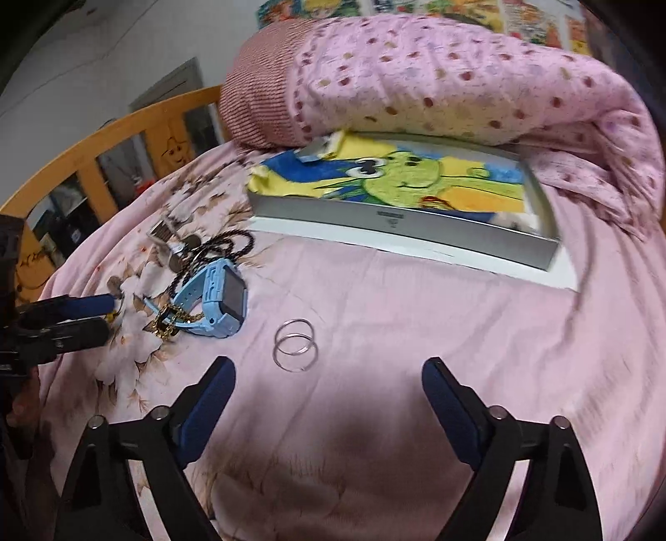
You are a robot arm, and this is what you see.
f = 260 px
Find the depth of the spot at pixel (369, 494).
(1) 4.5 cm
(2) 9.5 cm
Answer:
(2)
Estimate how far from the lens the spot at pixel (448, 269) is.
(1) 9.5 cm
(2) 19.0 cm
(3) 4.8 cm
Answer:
(2)
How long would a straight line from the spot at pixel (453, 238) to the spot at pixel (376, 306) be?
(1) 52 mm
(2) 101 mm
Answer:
(2)
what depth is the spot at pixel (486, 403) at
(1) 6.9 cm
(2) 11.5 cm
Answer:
(2)
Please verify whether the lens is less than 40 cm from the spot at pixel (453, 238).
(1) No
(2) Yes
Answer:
(2)
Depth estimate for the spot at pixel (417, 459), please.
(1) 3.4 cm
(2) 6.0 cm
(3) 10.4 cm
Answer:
(3)
